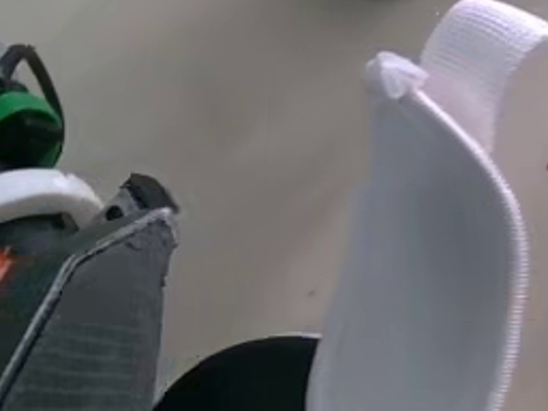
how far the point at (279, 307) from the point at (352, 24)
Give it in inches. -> Approx. 4.3 inches.
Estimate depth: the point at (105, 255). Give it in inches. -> Approx. 3.5 inches.
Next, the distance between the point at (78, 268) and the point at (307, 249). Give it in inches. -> Approx. 7.1 inches.
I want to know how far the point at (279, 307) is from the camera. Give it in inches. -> Approx. 10.1 inches.
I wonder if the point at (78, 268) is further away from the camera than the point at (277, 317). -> No.
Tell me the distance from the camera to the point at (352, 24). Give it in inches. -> Approx. 11.8 inches.
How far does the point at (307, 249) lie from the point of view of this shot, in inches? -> Approx. 10.3 inches.
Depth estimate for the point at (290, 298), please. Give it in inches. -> Approx. 10.1 inches.
